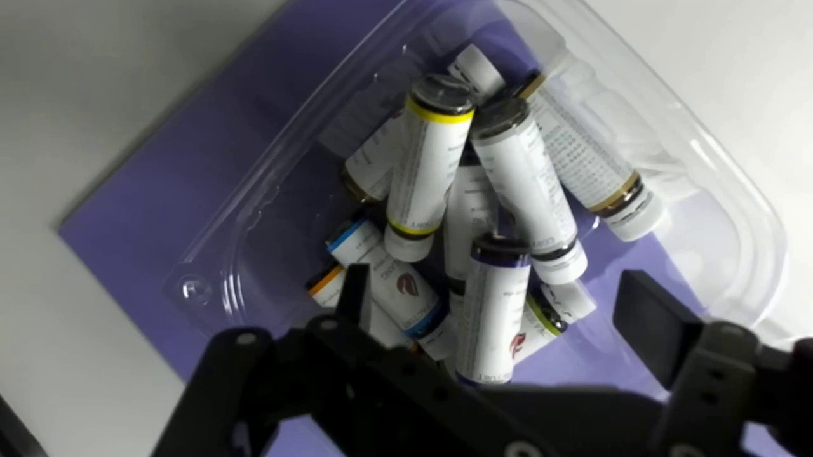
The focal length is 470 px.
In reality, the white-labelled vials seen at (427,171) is 2.2 cm wide.
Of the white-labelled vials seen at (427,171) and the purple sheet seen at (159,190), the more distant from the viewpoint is the purple sheet.
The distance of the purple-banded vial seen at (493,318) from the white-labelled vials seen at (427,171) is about 6.2 cm.
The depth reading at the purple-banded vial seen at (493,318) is 17.9 cm.
